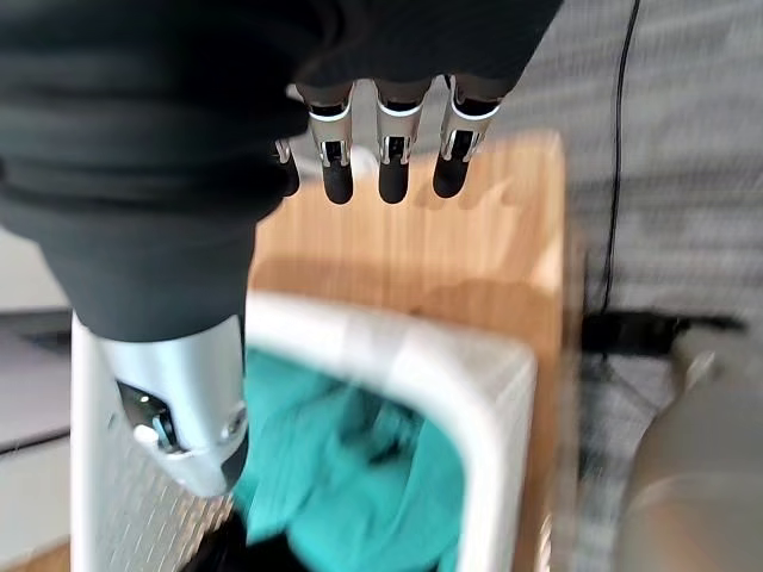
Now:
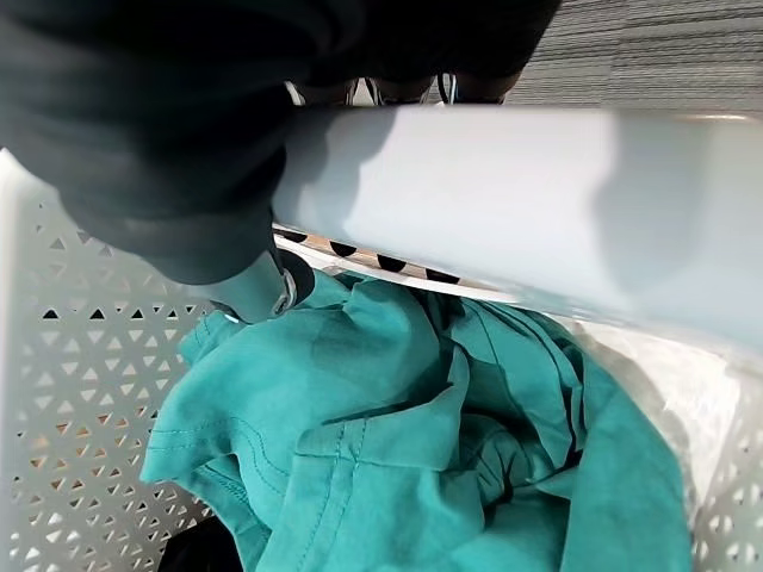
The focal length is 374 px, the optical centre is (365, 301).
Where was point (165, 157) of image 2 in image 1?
on the gripper
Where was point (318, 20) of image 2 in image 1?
on the gripper
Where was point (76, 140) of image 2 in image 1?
on the gripper
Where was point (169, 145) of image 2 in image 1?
on the gripper
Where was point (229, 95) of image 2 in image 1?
on the gripper
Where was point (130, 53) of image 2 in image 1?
on the gripper
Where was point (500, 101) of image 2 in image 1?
on the gripper
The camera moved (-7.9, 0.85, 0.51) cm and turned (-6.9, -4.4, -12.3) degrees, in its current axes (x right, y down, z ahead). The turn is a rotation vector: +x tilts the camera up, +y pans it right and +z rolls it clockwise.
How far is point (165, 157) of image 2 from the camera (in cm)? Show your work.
Match in image 1: it moves with the camera, so can't triangulate
Depth by eye ≈ 5.3 cm
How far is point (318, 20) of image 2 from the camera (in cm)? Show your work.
Match in image 1: it moves with the camera, so can't triangulate
Depth by eye ≈ 5.1 cm
